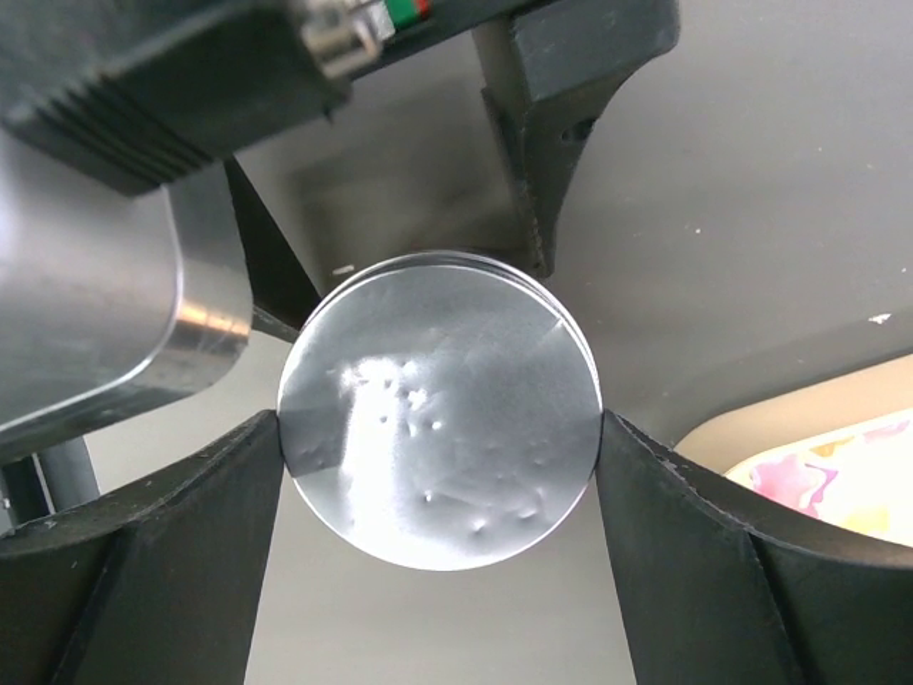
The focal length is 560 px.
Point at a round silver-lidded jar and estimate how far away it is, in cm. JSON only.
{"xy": [442, 403], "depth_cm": 13.5}
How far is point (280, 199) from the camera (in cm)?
19.2
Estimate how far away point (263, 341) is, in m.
0.20
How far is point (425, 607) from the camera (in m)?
0.22
